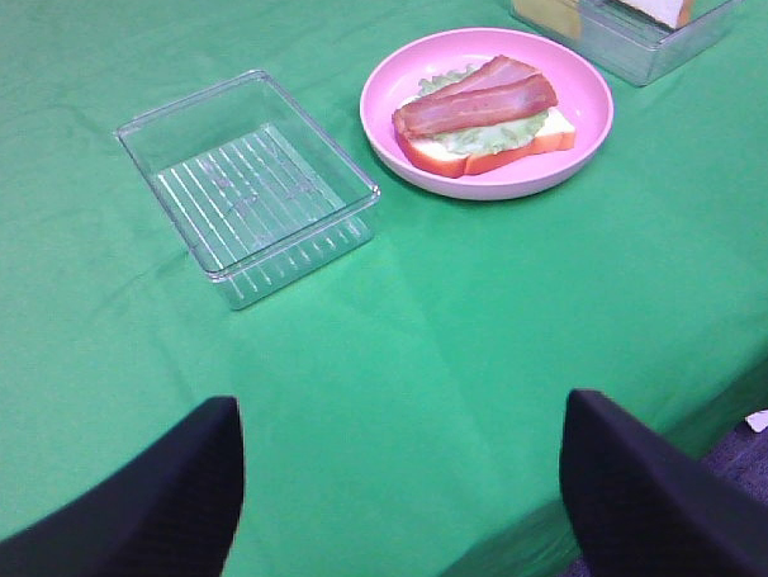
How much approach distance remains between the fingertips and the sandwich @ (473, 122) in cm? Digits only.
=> 42
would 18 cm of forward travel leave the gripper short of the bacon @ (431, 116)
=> yes
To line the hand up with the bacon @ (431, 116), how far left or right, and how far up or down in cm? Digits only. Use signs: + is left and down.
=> [-3, -1]
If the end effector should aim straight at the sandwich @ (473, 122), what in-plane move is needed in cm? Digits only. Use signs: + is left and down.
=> [-7, -1]
